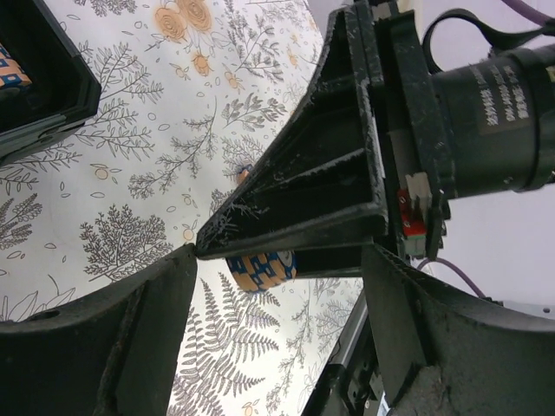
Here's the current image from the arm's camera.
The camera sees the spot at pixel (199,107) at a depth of 0.289 m.
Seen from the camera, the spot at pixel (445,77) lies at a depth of 0.135 m.
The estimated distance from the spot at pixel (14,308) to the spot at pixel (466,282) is 0.719 m.
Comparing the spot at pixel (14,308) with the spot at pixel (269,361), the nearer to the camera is the spot at pixel (14,308).
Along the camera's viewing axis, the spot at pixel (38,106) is 0.152 m out.
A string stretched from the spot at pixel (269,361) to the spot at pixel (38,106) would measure 0.244 m.
